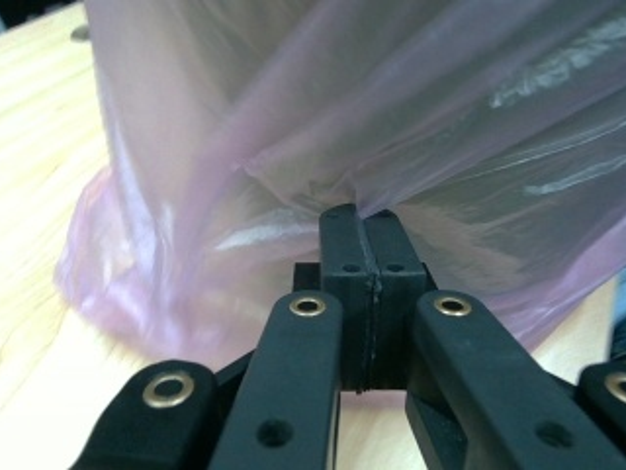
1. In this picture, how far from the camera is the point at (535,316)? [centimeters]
18.1
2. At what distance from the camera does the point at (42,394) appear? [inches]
7.5
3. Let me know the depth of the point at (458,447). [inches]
2.7
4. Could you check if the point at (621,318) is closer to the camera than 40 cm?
Yes.
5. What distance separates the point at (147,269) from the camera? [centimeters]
21.5
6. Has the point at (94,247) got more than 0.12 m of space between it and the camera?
Yes.
